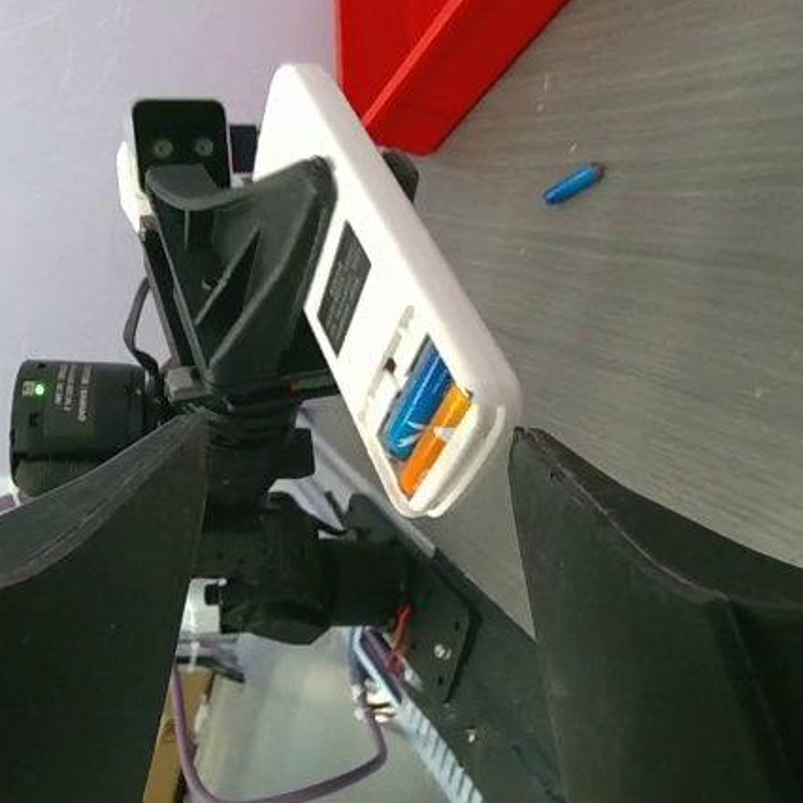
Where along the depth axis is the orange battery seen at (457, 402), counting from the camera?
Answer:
160 millimetres
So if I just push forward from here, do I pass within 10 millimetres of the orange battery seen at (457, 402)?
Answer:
No
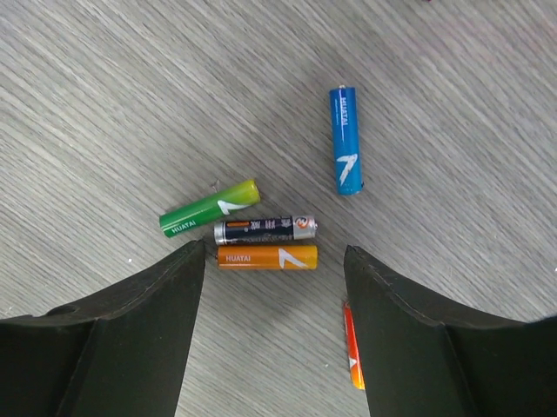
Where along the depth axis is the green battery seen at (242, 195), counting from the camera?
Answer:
138 millimetres
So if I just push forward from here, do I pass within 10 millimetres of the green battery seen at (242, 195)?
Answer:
No
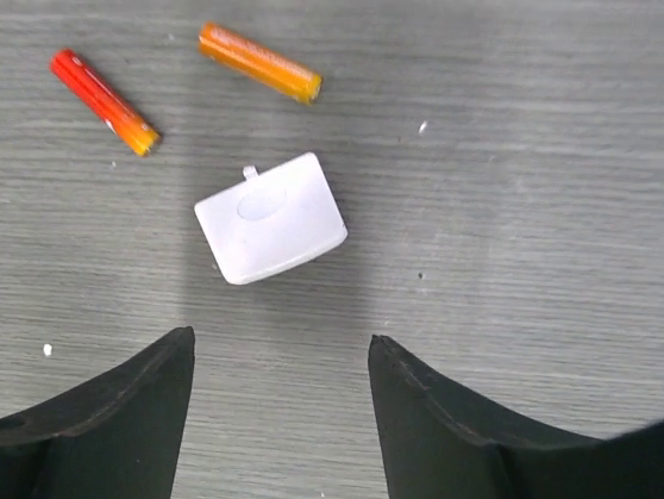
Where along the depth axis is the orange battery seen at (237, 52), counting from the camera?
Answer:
151 millimetres
